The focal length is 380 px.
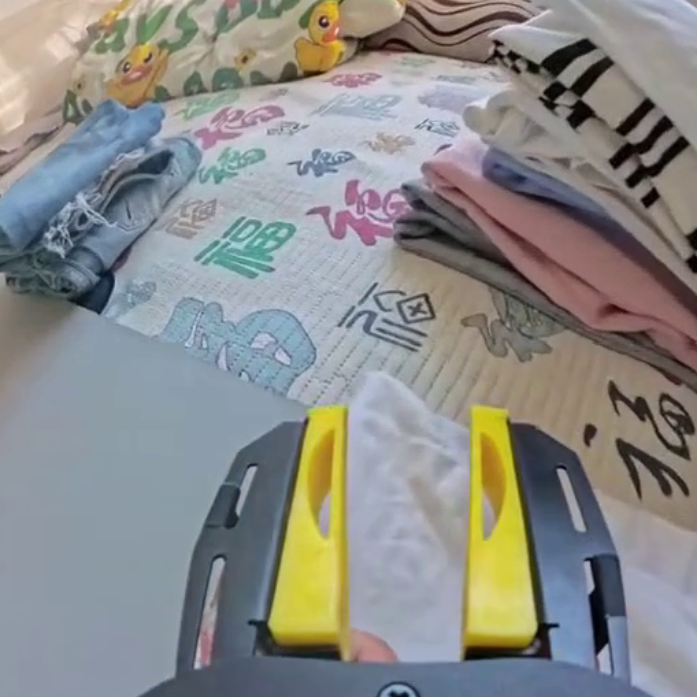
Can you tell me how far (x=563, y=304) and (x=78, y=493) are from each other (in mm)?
455

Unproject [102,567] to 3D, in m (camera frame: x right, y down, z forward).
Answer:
(-0.191, 0.153, 0.226)

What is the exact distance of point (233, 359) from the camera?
0.334m

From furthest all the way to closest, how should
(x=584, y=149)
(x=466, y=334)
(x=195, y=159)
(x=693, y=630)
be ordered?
(x=195, y=159) → (x=466, y=334) → (x=584, y=149) → (x=693, y=630)

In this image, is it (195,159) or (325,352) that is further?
(195,159)

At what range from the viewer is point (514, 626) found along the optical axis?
0.051m

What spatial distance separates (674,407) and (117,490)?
47.3 centimetres

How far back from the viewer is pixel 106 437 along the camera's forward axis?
0.299m

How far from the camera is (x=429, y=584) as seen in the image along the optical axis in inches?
7.74

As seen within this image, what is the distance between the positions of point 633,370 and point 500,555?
30.4 cm

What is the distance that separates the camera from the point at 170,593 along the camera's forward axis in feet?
0.691

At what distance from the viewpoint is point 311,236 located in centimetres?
42.4

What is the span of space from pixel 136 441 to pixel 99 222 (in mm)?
276

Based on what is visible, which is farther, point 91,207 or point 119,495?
point 91,207

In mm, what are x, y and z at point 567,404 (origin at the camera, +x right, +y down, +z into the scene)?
(173, 42, 269)

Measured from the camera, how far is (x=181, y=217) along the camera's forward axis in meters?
0.496

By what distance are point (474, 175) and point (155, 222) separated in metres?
0.424

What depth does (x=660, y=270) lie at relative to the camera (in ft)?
0.836

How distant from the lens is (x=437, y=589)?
19.3cm

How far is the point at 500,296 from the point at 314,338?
176 mm

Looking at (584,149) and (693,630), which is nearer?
(693,630)

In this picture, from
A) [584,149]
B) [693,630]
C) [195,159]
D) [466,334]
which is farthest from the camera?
[195,159]

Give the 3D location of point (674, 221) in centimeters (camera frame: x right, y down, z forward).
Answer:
(22.9, -10.2, 20.6)
